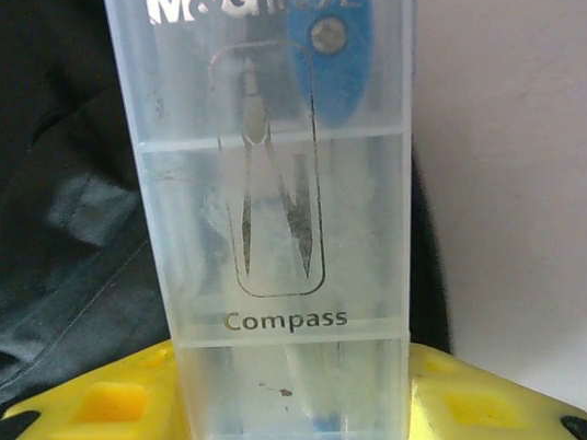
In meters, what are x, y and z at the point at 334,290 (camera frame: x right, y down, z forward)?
(0.006, 0.011, 0.065)

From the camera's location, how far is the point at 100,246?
0.18 m

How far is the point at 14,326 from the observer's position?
190 mm

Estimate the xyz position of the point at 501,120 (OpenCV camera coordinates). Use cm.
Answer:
(8.6, -4.1, 17.6)

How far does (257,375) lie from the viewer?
0.07 m

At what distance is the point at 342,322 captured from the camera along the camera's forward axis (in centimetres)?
6.6

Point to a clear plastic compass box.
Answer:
(274, 223)

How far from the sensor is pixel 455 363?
3.18 inches

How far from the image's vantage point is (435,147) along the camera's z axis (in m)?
0.19

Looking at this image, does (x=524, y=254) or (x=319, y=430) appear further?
(x=524, y=254)

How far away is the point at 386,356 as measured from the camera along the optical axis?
68 millimetres

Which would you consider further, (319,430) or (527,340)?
(527,340)

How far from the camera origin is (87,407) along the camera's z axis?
66 millimetres

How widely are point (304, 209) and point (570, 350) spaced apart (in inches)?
6.42

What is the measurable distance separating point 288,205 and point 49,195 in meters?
0.13

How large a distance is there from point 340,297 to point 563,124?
15.1cm

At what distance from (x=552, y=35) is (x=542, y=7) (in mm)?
12
